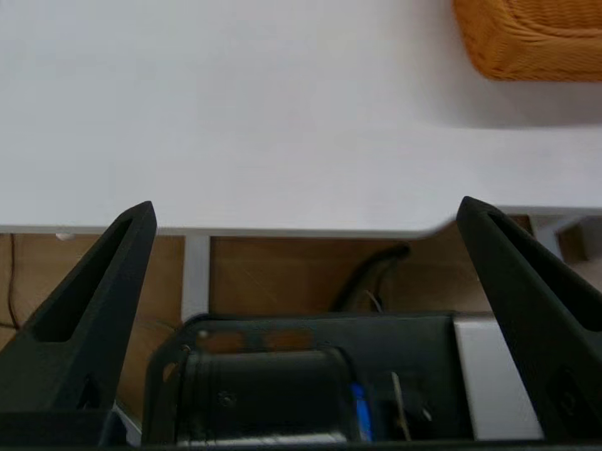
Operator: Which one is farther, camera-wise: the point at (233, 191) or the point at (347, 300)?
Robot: point at (347, 300)
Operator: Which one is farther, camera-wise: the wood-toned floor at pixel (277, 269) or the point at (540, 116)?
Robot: wood-toned floor at pixel (277, 269)
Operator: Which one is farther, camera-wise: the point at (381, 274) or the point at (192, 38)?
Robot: point at (381, 274)
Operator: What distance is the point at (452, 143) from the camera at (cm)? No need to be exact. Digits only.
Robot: 38
